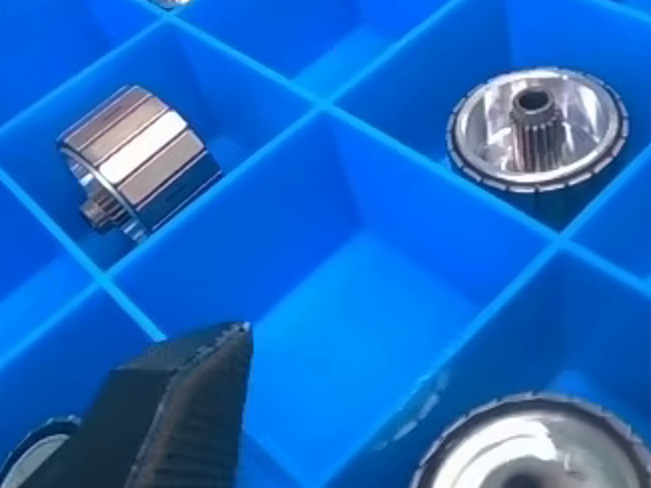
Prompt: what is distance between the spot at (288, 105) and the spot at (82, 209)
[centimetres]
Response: 4.9 centimetres.

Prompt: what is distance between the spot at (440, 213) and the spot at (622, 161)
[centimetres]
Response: 3.9 centimetres.

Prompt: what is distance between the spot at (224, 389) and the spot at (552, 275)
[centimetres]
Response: 5.4 centimetres.

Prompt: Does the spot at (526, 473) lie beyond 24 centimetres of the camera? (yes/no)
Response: No.

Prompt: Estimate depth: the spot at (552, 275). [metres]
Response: 0.118 metres.

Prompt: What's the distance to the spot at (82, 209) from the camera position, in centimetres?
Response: 16.9 centimetres.

